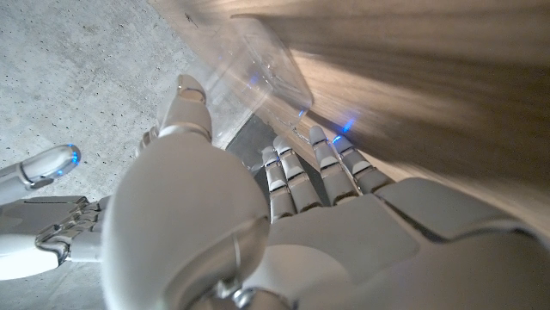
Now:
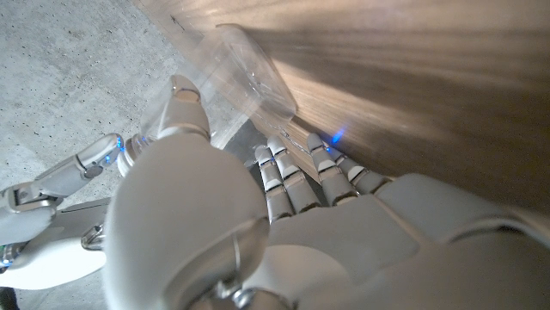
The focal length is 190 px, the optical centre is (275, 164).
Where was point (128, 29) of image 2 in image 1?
[139, 23]
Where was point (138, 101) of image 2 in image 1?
[149, 94]
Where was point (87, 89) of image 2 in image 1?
[100, 83]
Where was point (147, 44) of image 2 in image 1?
[157, 38]
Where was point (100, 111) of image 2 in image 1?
[112, 104]
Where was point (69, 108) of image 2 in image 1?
[84, 100]
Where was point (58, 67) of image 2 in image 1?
[74, 61]
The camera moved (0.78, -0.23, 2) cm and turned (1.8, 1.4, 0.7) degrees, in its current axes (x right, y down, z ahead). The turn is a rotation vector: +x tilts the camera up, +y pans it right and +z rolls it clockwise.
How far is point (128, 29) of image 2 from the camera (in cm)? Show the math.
In image 1: (139, 23)
Lens distortion: small, but non-square pixels can throw off triangulation
Estimated depth ≈ 80.3 cm
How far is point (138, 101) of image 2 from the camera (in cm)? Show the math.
In image 1: (149, 94)
Lens distortion: small, but non-square pixels can throw off triangulation
Estimated depth ≈ 89.2 cm
